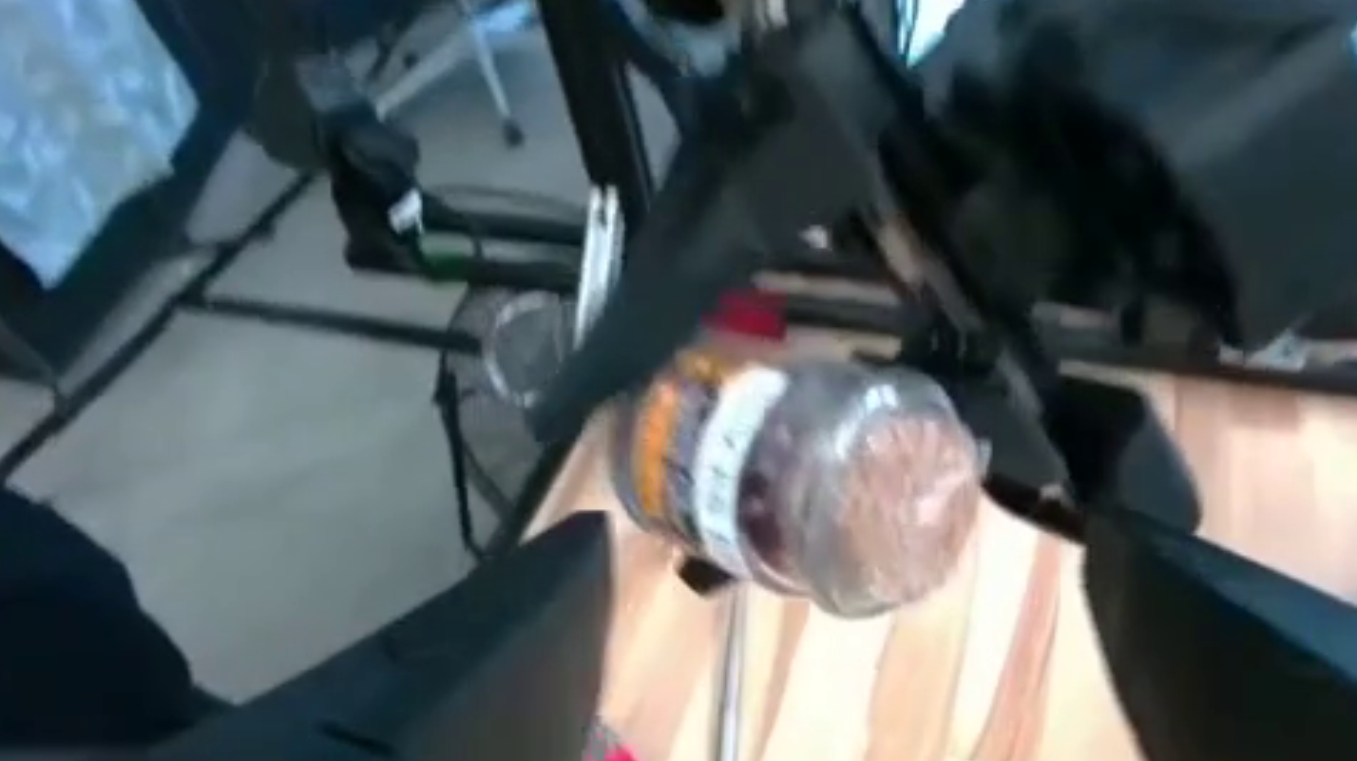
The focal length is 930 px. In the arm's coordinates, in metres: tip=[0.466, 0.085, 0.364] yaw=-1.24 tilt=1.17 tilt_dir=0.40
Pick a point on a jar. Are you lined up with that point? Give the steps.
Jar: pixel (802, 477)
Going straight down, the gripper lands: below the image
Gap right in the image ≈ -0.009 m
Gap up in the image ≈ 0.025 m
Image right, in the arm's axes = (cos(yaw), sin(yaw)) = (cos(-1.24), sin(-1.24)) = (0.325, -0.946)
Image up, in the arm's axes = (-sin(yaw), cos(yaw)) = (0.946, 0.325)
Move = gap right * image right + gap up * image up = -0.009 * (0.325, -0.946) + 0.025 * (0.946, 0.325) = (0.021, 0.017) m
Goal = tip + move = (0.466, 0.085) + (0.021, 0.017) = (0.487, 0.102) m
Length of the move = sqrt(0.021^2 + 0.017^2) = 0.027 m
Lined up (within 0.02 m)? 0.027 >= 0.02, so no
